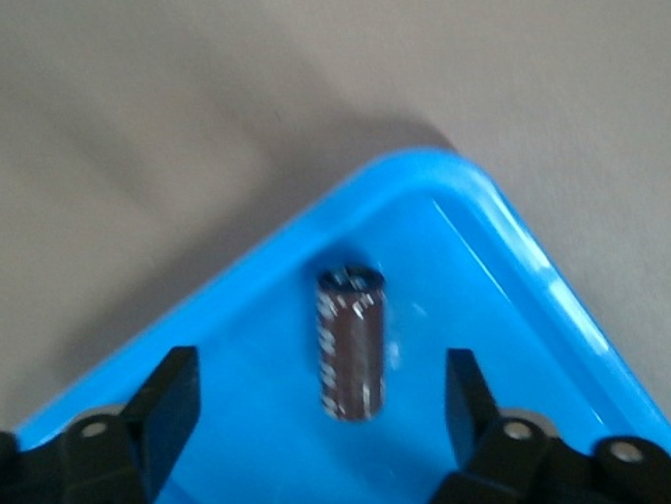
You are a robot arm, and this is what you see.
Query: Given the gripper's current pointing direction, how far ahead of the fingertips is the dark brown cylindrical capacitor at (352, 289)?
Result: 61 mm
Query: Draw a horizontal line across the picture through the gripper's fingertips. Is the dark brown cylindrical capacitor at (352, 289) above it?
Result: yes
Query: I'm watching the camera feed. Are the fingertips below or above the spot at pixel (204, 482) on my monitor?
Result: above
